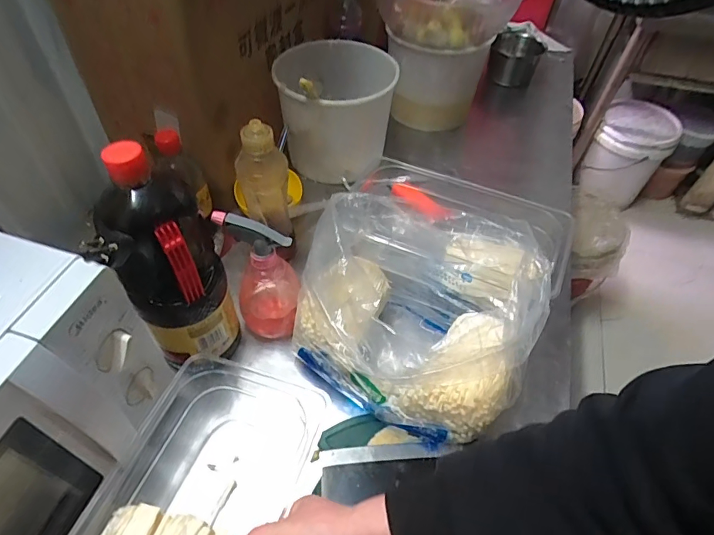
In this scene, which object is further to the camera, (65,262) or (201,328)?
(201,328)

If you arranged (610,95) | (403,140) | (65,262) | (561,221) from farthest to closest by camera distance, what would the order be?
(610,95) > (403,140) > (561,221) > (65,262)

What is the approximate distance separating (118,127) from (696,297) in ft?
6.161

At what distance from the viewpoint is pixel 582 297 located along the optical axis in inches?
61.07

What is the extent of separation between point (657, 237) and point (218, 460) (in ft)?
5.630

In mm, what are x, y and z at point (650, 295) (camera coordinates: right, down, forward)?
(1040, 101, 1636)

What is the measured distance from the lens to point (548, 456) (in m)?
0.325

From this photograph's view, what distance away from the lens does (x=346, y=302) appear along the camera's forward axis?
467mm

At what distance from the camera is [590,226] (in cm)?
148.6

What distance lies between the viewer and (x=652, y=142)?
1665 mm

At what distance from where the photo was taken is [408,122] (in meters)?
1.007

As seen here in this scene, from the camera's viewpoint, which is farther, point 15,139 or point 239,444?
point 15,139

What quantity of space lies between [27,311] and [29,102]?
49.6 centimetres

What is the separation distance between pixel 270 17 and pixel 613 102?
4.442 ft

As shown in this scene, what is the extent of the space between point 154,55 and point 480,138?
71.5 cm

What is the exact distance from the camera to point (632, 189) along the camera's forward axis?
1.832 m

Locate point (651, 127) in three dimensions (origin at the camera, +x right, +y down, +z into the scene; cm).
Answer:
(103.8, -49.6, 162.6)

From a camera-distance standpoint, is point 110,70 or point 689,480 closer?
point 689,480

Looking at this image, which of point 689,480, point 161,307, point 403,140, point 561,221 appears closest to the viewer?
point 689,480

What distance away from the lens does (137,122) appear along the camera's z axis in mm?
728

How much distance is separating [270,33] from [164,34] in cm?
24.3

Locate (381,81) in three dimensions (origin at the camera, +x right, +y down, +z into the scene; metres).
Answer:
(0.043, -0.319, 0.792)

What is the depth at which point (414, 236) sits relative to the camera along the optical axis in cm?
58.5
